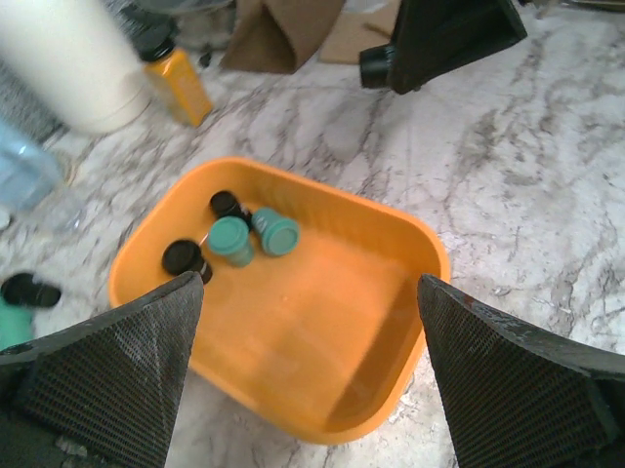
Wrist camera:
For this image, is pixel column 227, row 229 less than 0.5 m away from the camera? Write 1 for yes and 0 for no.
1
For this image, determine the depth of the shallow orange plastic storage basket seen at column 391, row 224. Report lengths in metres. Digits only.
0.286
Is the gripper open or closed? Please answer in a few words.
The gripper is open.
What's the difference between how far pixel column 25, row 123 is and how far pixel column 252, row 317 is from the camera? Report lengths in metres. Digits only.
0.221
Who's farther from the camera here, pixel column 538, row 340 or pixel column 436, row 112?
pixel column 436, row 112
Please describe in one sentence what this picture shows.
An orange plastic bin holding several small black and teal objects rests on a marble-patterned surface, with dark gripper fingers in the foreground and assorted items around the bin.
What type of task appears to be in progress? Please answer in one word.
Sorting
